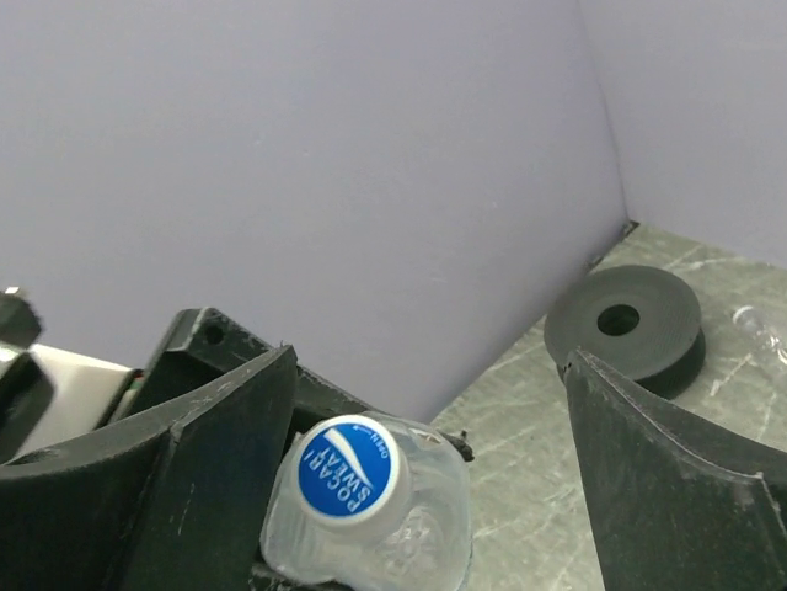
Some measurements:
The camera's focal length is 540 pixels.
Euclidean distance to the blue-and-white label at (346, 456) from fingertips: 1.3 in
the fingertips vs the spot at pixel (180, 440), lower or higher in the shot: higher
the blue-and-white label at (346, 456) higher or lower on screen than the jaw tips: lower
